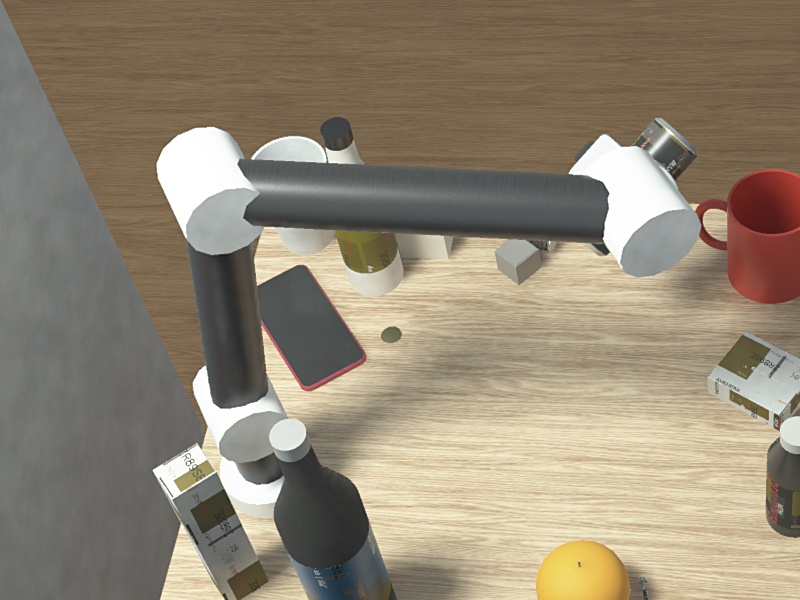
Input: Depth estimate for the coin at [391, 335], please.
Output: ~1.69 m.
Input: Quick one: depth of the surface at [88, 245]?
Output: ~1.91 m.
Input: Estimate depth: the box at [758, 380].
Output: ~1.55 m.
Input: Which is at a greater distance from the camera, the surface at [169, 527] or the phone at [307, 328]?
Output: The surface at [169, 527].
Input: How far away does the mug at [756, 253] sit from the point where this was shot?
Output: ~1.58 m.
